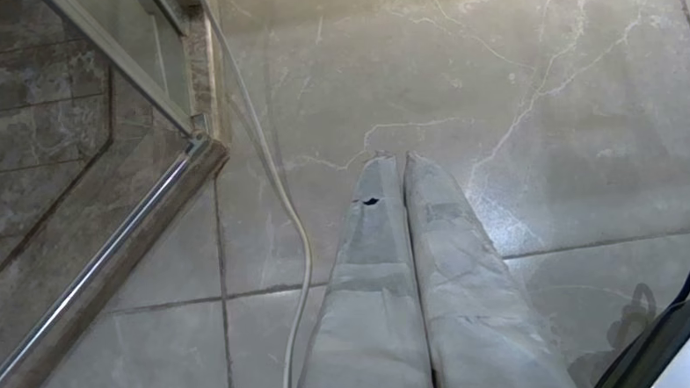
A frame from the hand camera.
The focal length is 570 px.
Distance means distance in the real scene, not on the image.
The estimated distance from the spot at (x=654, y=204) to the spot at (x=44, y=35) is 73.7 centimeters.
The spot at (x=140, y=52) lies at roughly 52.0 centimeters from the camera.
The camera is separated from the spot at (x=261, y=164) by 66.5 centimeters.
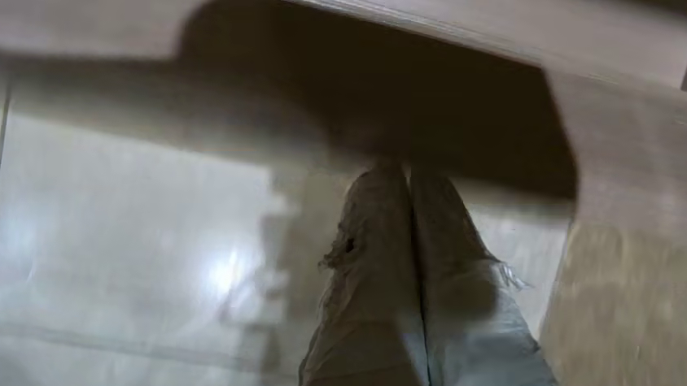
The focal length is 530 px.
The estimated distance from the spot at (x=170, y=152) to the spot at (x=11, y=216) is 15.3 centimeters.
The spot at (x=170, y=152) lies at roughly 49.0 centimeters from the camera.
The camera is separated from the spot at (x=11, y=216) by 48.3 centimeters.
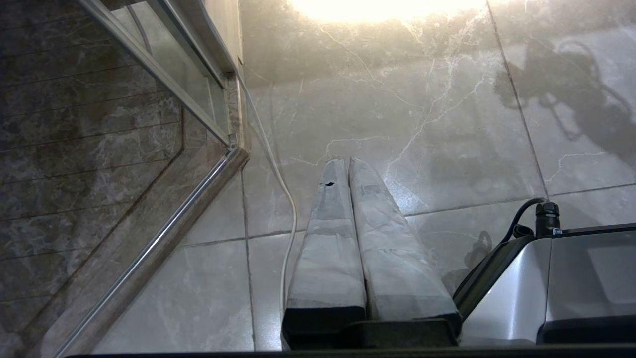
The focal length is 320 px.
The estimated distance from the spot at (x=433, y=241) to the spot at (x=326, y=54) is 45.7 centimeters.
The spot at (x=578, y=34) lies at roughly 66.4 centimeters from the camera.
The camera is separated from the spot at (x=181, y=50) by 49.4 centimeters.
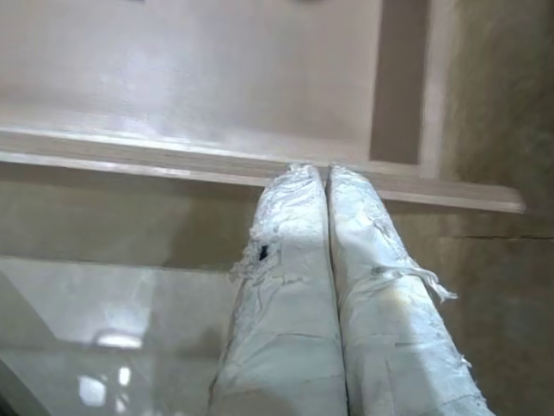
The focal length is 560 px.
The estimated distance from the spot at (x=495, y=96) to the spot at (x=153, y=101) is 34.6 centimeters.
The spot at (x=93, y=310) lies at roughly 75.0 centimeters from the camera.
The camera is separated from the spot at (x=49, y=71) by 51.0 centimeters.
